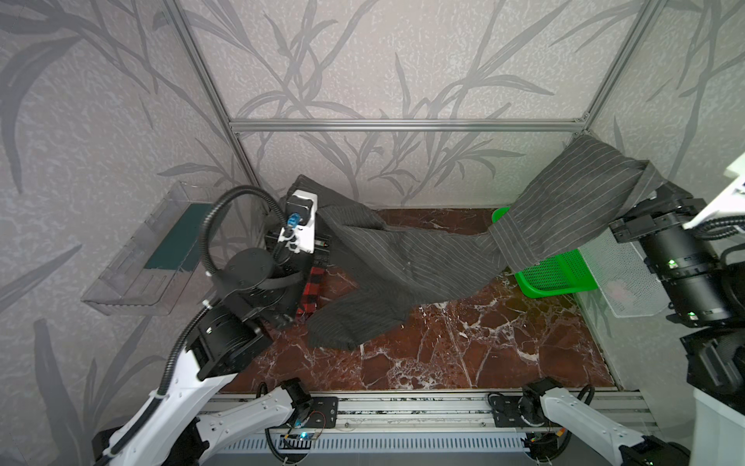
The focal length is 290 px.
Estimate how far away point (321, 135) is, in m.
1.030
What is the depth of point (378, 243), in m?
0.552
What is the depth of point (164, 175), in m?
0.727
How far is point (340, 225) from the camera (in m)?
0.508
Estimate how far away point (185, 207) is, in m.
0.797
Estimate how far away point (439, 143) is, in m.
1.057
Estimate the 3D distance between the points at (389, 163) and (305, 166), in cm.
33.4
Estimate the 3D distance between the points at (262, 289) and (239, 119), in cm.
85.1
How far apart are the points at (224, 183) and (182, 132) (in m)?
0.229
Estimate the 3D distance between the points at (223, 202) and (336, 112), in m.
0.768
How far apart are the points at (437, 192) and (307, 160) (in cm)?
54.8
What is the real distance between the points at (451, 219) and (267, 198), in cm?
97.2
